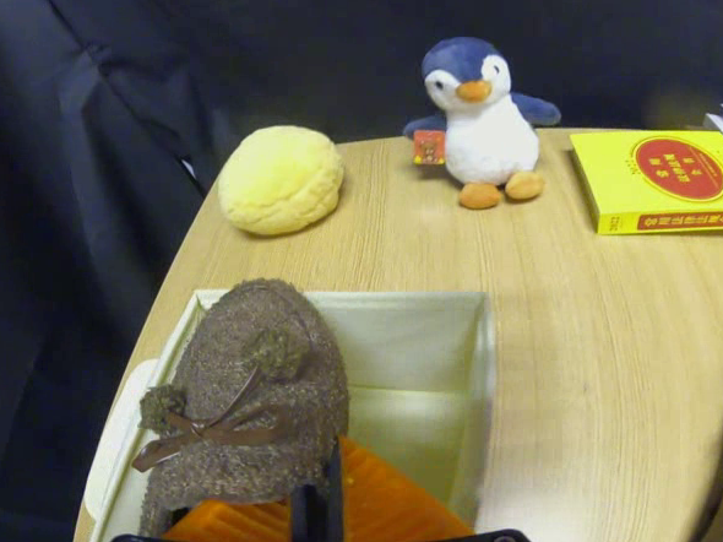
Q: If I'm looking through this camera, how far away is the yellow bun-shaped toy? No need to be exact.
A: Looks like 45cm.
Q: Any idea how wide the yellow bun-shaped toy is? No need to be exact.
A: 15cm wide.
